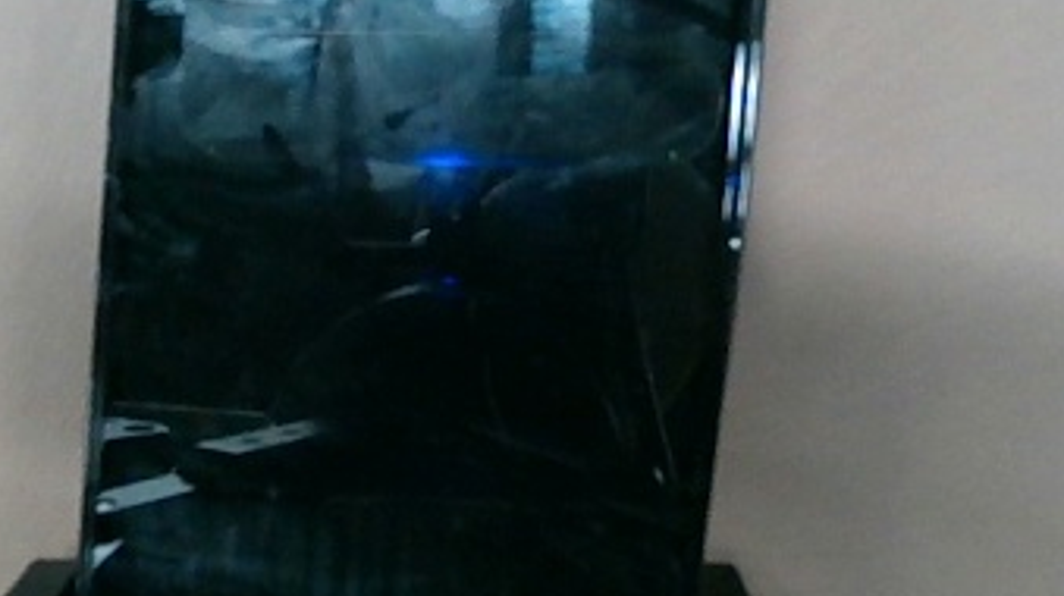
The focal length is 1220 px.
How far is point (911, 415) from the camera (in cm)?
15.9
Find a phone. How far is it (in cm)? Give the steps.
Pixel: (434, 105)
Edges: (96, 355), (719, 399)
Size in the image = √((719 − 96)² + (399 − 355)²) = 625 px
True size ≈ 6.7 cm
Depth = focal length × true size ÷ size in the image = 1220 × 6.7 ÷ 625 = 13.1 cm
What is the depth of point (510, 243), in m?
0.13
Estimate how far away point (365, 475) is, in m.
0.13
